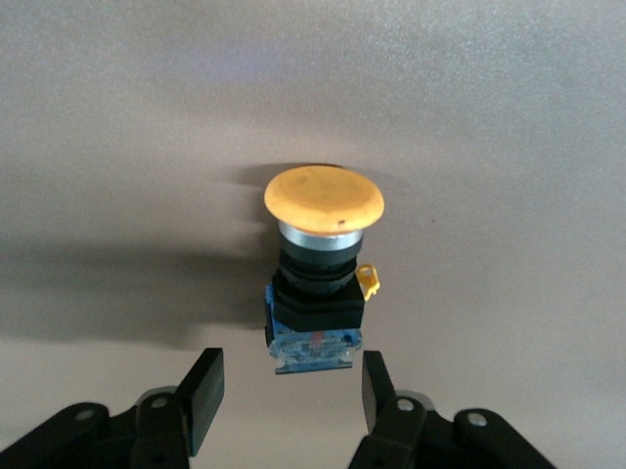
Query: Work out how far the button @ (323, 265) is from the camera's viewpoint. Report lengths in centimetres.
Result: 12.3
Query: Out of the spot at pixel (316, 196) and the spot at pixel (216, 338), which is closer in?
Result: spot at pixel (316, 196)
Query: depth from camera for the spot at pixel (282, 174)
Report lengths in centimetres.
Result: 12.7
Query: Roughly how far is the spot at pixel (226, 405) from the button @ (323, 265) in the actual scene (centimetres)?
Result: 12.1
